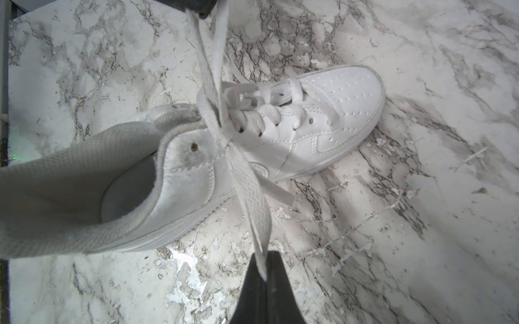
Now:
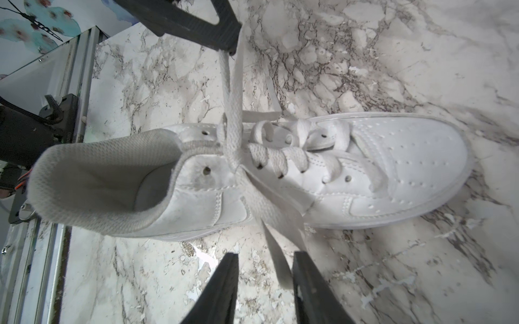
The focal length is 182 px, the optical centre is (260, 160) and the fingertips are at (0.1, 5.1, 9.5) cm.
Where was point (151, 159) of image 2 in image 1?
[112, 164]
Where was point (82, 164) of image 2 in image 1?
[28, 188]
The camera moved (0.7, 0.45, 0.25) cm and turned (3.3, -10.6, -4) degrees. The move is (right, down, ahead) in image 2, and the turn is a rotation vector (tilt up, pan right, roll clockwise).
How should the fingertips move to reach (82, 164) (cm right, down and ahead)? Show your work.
Same point in image 1: (28, 188)
Lens distortion: small
With the camera's turn undone = (28, 188) rotated by (-3.3, 10.6, 4) degrees = (98, 180)
Parallax in x = 98 - 82 = 16 px
Pixels from centre = 98 - 260 = -162 px
Depth = (focal length * move right - pixels from centre * move ahead) / parallax = (182 * 0.7 - (-162) * 0.25) / 16 = (127.4 - (-40.5)) / 16 = 167.9 / 16 = 10.5 cm
Right of the camera = (x - centre x) * depth / focal length = (82 - 260) * 10.5 / 182 = -10.3 cm
Down from the camera = (y - centre y) * depth / focal length = (164 - 160) * 10.5 / 182 = 0.2 cm
Offset = (right, down, depth) - fingertips = (-10.3, 0.2, 10.5) - (0.1, 5.1, 9.5) = (-10.4, -4.9, 1.0) cm
Between the fingers? no
